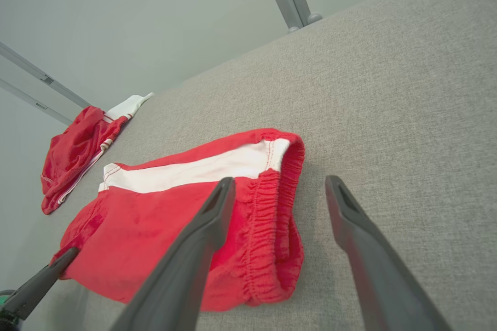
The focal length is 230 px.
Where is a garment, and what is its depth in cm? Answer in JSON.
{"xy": [78, 147], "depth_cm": 41.0}
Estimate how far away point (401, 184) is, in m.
0.150
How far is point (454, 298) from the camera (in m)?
0.115
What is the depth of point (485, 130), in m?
0.142
